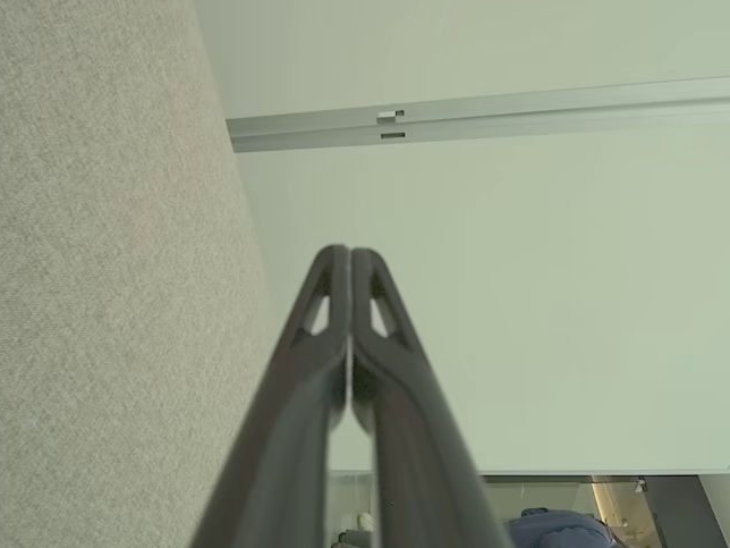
Q1. what depth is pixel 668,11 at
Measure in centimetres. A rough figure will do. Use a full sentence.
A1. Pixel 668,11 appears at a camera distance of 62 cm.

Q2. Where along the depth axis is pixel 141,142, counting from the camera? Measure in centimetres. A rough figure will do. Use a full sentence.
A2. Relative to the camera, pixel 141,142 sits at a depth of 25 cm.

Q3. Depth order question: does pixel 18,269 come after pixel 382,195 going away from the camera? Answer yes or no.
A3. No.

Q4. how far away is pixel 179,500 from the camera in this shot
Measure in centimetres. A rough figure will do. Use a full sentence.
A4. From the viewpoint of this photo, pixel 179,500 is 29 cm away.

Q5. What's the distance to pixel 528,280 from the camera position? Measure in centimetres. A rough figure will do. Use a full sentence.
A5. Pixel 528,280 lies at roughly 93 cm from the camera.

Q6. Could you estimate how far pixel 460,89 is from the camera? Measure in centimetres. A rough figure will do. Use a full sentence.
A6. The distance between the camera and pixel 460,89 comes out to 69 cm.

Q7. Length of the straight line joining pixel 382,195 and pixel 179,500? Measure in centimetres. A rough figure will do. Use a full sentence.
A7. Measured in 3D, the distance from pixel 382,195 to pixel 179,500 is 60 cm.

